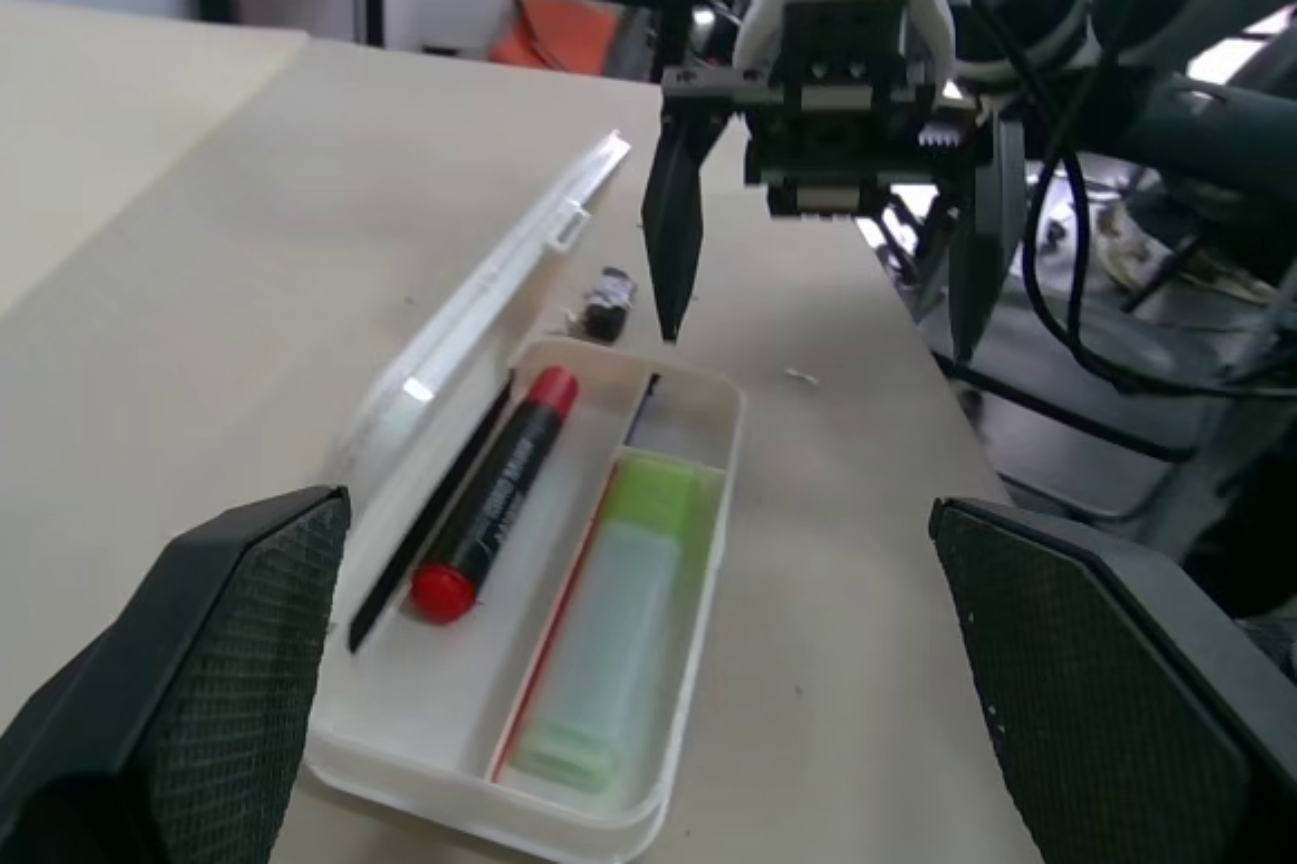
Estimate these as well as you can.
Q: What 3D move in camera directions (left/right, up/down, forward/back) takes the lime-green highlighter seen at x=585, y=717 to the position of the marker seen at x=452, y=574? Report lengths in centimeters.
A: 3.5 left / 3.2 up / 2.1 forward
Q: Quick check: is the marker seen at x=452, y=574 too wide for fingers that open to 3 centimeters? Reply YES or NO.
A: NO
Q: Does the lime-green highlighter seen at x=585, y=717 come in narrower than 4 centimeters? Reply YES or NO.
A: YES
